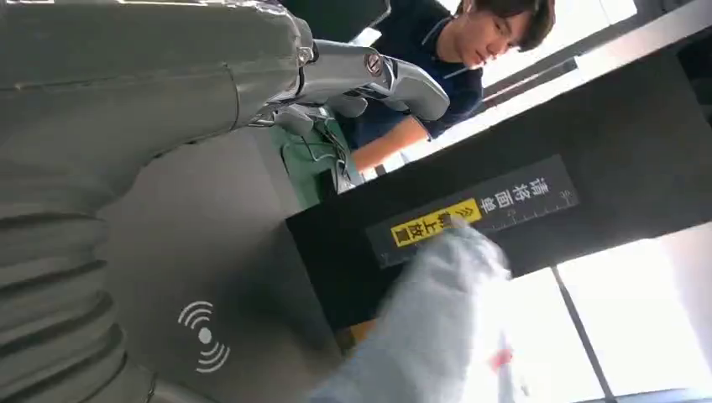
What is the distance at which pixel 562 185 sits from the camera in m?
0.314

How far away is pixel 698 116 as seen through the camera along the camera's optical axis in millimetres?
282

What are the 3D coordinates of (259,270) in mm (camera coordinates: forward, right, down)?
(343, -89, 63)

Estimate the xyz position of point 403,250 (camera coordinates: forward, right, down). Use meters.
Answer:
(0.357, 0.048, 0.046)

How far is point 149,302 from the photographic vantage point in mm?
238

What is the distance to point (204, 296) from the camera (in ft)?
0.910

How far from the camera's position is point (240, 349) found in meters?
0.284

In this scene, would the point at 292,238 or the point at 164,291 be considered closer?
the point at 164,291

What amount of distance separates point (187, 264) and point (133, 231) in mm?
46

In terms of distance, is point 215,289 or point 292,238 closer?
point 215,289

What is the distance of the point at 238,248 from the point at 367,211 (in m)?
0.127

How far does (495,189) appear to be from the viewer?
0.330 m

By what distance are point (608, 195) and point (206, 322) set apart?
1.110 feet

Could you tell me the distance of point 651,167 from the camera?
0.964ft

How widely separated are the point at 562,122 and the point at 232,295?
0.315m

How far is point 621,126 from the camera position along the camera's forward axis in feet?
0.979

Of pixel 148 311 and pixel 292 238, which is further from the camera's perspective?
pixel 292 238

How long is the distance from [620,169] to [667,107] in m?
0.058

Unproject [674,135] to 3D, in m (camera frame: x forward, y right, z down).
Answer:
(0.288, 0.255, -0.054)

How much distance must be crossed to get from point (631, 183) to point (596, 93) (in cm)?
8.0

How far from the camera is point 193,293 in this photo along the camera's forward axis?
10.66 inches
